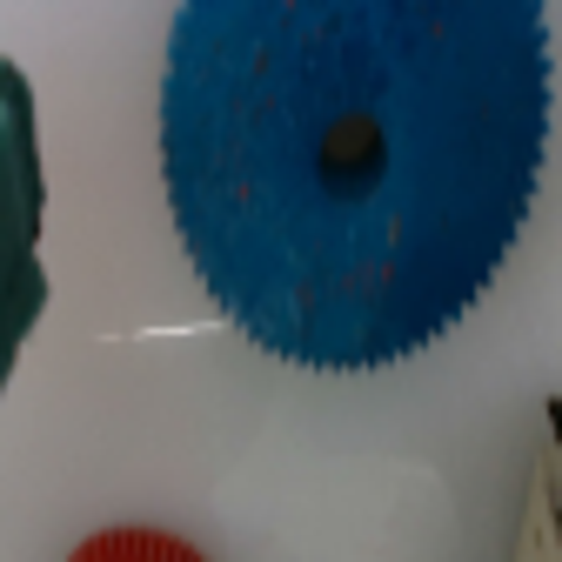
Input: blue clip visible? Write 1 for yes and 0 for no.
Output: 0
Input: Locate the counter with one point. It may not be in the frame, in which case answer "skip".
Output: (371, 451)
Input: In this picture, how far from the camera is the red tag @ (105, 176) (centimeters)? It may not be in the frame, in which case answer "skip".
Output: skip
